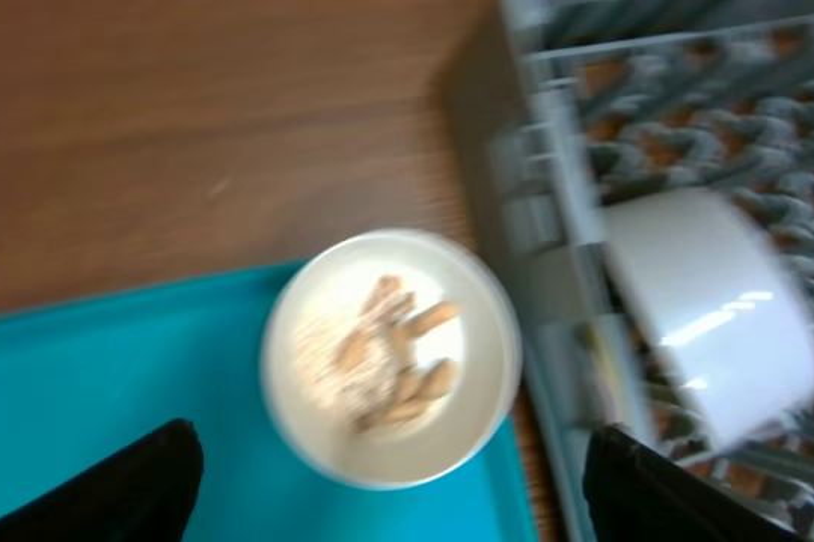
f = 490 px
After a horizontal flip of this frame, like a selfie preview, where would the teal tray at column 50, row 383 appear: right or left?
right
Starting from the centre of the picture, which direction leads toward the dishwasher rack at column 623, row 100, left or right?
right
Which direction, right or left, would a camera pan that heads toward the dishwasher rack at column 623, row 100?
right
